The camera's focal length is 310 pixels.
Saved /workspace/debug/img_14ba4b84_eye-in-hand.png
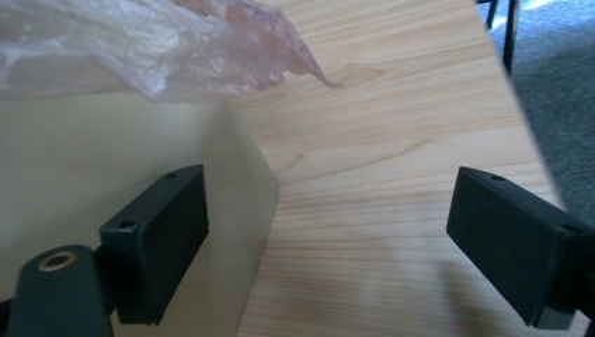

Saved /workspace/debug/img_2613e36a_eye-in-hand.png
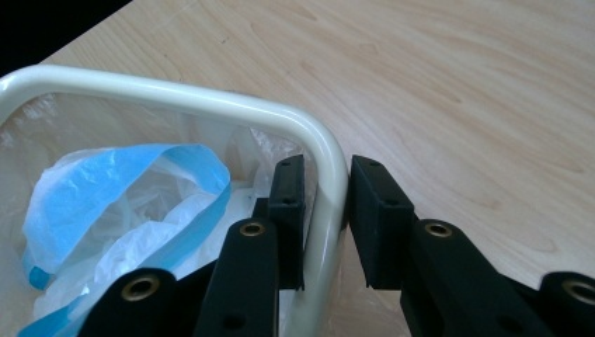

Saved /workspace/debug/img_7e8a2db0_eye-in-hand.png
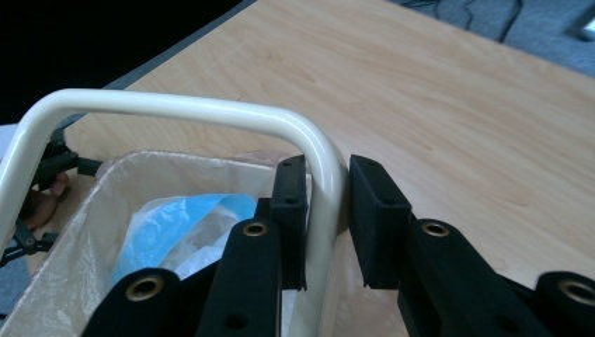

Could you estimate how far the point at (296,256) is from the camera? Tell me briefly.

About 7.8 cm from the camera.

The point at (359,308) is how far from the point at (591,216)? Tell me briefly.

Just about 21.9 cm.

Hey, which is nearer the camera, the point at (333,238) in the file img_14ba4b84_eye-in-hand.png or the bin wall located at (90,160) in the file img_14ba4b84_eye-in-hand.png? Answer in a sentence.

The bin wall located at (90,160) in the file img_14ba4b84_eye-in-hand.png is closer to the camera.

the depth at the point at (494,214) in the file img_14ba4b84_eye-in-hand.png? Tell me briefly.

Estimated at 7.7 cm.

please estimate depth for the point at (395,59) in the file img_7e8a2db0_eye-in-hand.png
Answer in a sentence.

It's roughly 40.9 cm from the lens.

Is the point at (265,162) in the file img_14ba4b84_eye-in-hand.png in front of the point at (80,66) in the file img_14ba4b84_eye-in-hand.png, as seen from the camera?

no

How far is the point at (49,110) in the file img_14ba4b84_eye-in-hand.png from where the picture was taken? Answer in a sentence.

Its depth is about 6.4 cm.

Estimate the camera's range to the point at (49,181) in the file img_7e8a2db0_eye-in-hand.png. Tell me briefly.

Somewhere near 33.9 cm.

